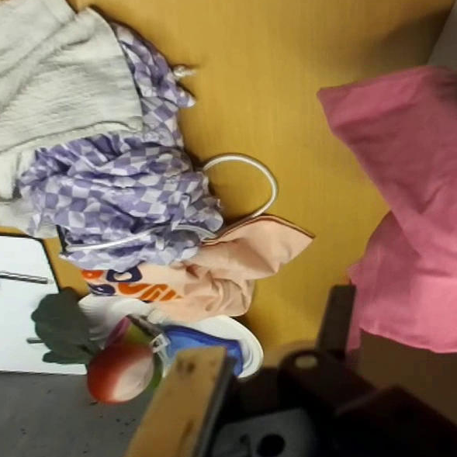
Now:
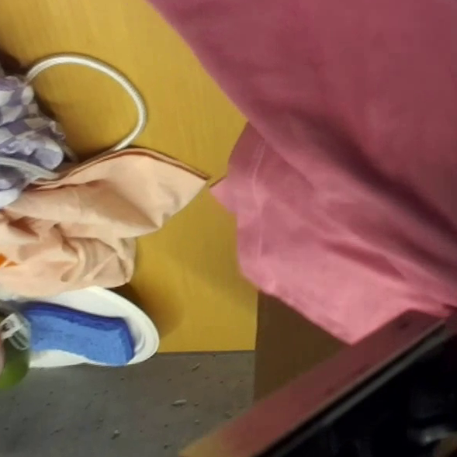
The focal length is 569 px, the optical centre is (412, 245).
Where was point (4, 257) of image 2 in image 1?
[174, 292]
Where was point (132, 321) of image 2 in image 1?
[245, 343]
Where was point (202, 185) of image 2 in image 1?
[310, 242]
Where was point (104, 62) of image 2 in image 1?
[254, 159]
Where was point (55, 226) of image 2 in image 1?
[208, 271]
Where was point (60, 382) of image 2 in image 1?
hidden
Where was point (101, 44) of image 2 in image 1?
[254, 148]
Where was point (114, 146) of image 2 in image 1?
[252, 214]
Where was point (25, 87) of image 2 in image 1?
[205, 177]
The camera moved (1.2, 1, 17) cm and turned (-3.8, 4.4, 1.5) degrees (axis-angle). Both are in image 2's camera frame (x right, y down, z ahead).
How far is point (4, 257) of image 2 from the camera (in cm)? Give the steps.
Match in image 1: (174, 292)
Lens distortion: small
Without the rotation = (174, 292) rotated by (3.8, -4.4, -1.5) degrees = (123, 262)
Shift in x = 123 − 4 = 119 px
Pixels from centre = 123 − 412 = -289 px
Depth = (focal length × move right − pixels from centre × move ahead) / shift = (569 × 1.2 − (-289) × 17) / 119 = (682.8 − (-4913)) / 119 = 5595.8 / 119 = 47.0 cm
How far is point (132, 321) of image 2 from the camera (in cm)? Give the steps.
Match in image 1: (245, 343)
Lens distortion: small
Without the rotation = (245, 343) rotated by (3.8, -4.4, -1.5) degrees = (200, 311)
Shift in x = 200 − 132 = 68 px
Pixels from centre = 200 − 412 = -212 px
Depth = (focal length × move right − pixels from centre × move ahead) / shift = (569 × 1.2 − (-212) × 17) / 68 = (682.8 − (-3604)) / 68 = 4286.8 / 68 = 63.0 cm
